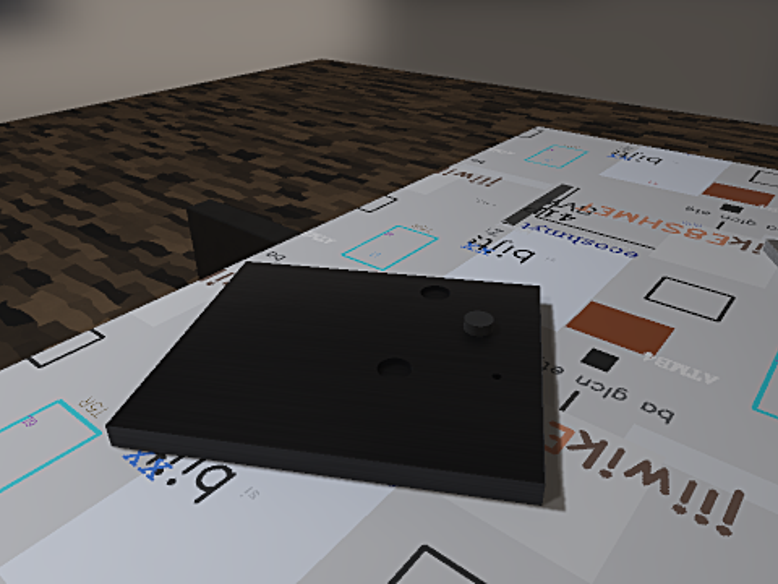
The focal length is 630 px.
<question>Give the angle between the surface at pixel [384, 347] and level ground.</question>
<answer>0°</answer>
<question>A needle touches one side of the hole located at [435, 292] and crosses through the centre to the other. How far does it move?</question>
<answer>0.8 inches</answer>
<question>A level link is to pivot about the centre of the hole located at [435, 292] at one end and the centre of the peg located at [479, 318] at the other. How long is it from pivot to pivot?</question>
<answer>1.9 inches</answer>
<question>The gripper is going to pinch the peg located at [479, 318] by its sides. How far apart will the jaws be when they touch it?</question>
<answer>0.7 inches</answer>
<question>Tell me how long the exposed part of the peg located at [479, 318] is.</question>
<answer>0.3 inches</answer>
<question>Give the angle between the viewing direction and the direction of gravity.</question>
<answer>60°</answer>
